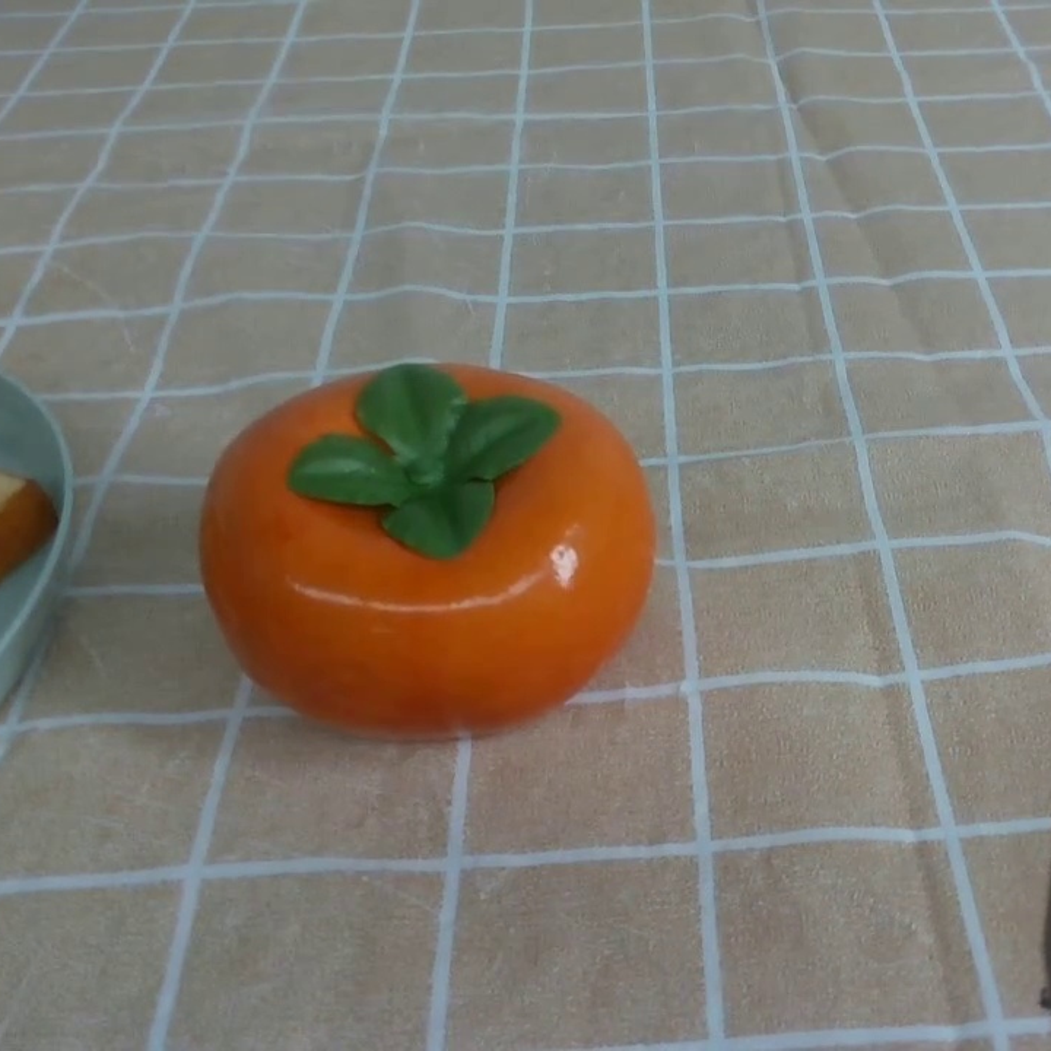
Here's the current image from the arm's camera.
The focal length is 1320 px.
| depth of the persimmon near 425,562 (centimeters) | 24.3 |
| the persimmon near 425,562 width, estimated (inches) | 3.4 |
